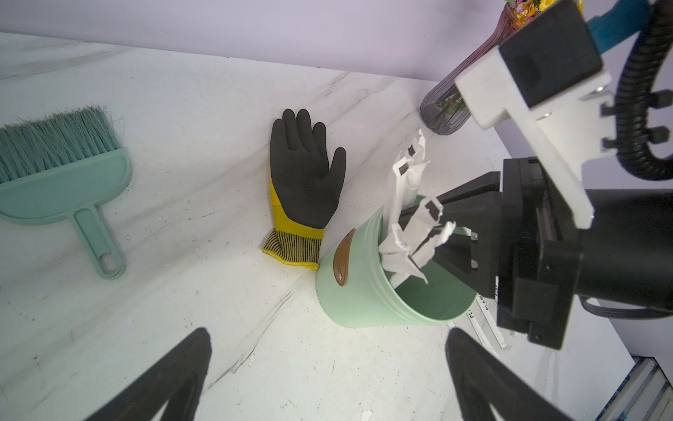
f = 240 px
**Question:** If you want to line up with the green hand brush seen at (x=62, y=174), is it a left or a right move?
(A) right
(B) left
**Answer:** B

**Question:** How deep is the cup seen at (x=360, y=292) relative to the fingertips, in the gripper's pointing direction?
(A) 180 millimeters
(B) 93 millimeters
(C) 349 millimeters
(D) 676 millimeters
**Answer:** B

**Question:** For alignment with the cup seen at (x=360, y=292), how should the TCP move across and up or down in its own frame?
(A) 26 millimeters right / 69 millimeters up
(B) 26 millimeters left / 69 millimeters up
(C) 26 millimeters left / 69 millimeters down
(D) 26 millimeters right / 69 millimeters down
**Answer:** D

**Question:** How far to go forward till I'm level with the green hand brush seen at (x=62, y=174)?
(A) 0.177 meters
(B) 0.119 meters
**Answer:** A

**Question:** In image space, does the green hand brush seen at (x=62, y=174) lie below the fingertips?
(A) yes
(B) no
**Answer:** B

